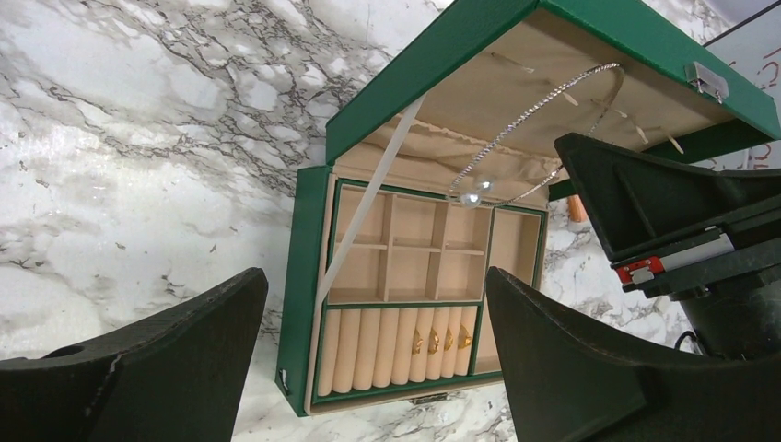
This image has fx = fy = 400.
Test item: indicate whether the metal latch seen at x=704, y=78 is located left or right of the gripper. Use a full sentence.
Relative to the end effector, the metal latch seen at x=704, y=78 falls on the right.
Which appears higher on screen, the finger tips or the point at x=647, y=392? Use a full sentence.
The finger tips are higher in the photo.
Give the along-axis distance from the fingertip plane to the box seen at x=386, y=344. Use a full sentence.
The along-axis distance from the fingertips to the box seen at x=386, y=344 works out to 0.044 m.
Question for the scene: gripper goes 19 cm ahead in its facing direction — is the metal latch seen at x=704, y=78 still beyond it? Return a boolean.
False
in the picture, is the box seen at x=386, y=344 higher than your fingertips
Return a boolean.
False.
